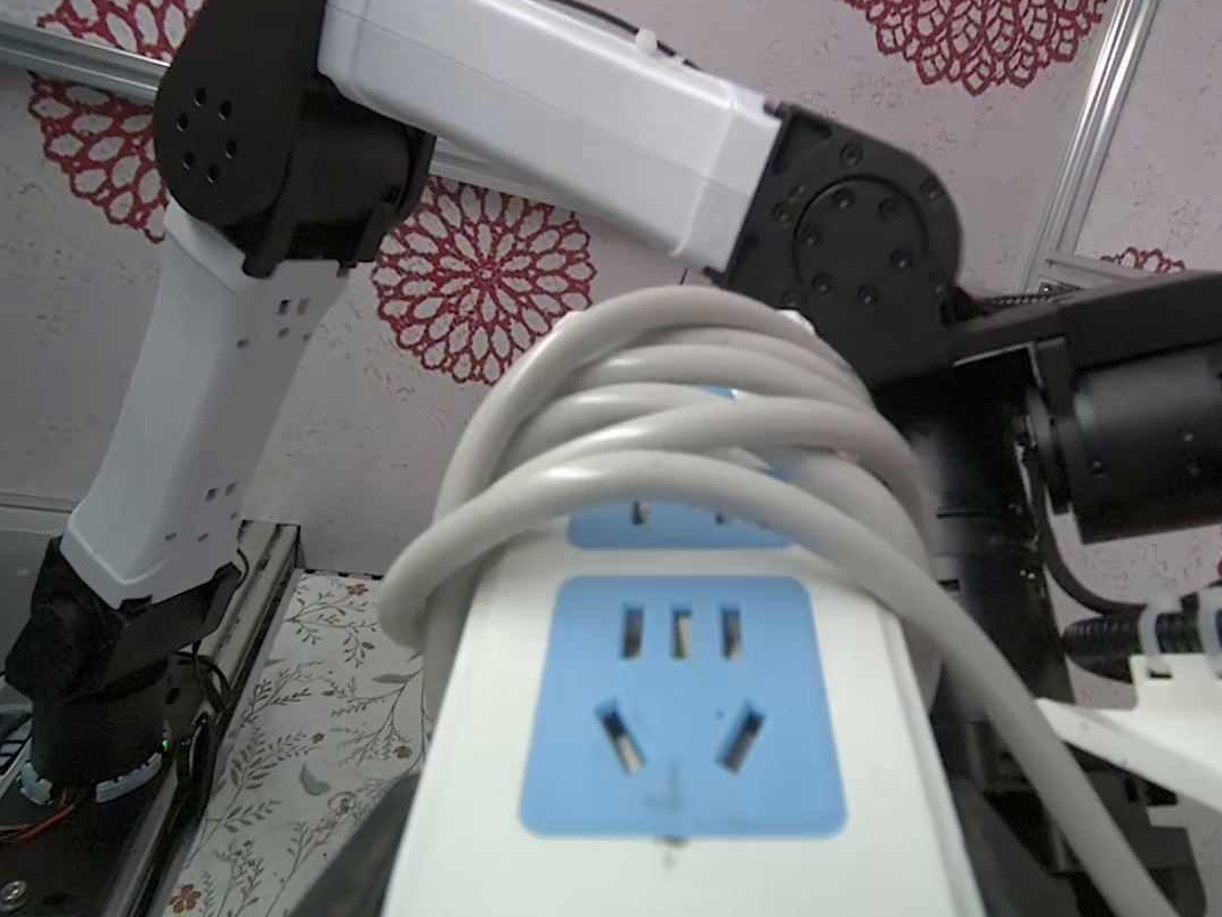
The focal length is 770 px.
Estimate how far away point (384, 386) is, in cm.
75.7
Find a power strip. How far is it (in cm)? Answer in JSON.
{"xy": [687, 901], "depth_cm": 7.0}
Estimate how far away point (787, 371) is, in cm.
11.7
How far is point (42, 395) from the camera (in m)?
0.675
